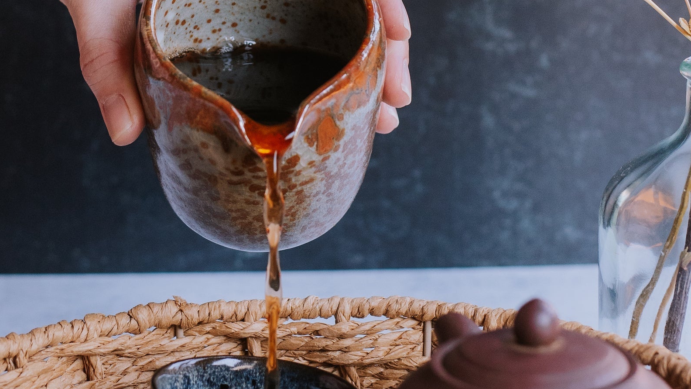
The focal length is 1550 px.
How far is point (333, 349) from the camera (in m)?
0.702
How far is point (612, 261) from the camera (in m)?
0.700
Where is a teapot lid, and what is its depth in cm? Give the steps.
Position in the image: (535, 358)
Opposite edges: (435, 358), (631, 360)
Size in the image = √((631 − 435)² + (360 − 358)²) = 196 px
True size ≈ 6.7 cm
Depth = focal length × true size / size in the image = 1550 × 6.7 / 196 = 53.0 cm
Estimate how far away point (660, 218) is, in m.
0.676
